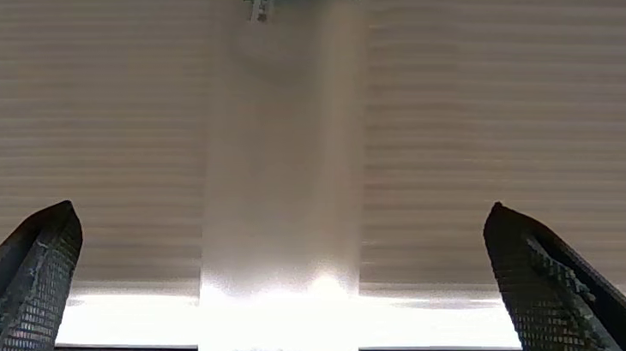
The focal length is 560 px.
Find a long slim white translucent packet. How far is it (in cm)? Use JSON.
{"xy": [281, 214], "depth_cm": 12.9}
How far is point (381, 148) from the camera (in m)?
0.14
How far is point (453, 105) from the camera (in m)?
0.14
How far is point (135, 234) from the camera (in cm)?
13.7
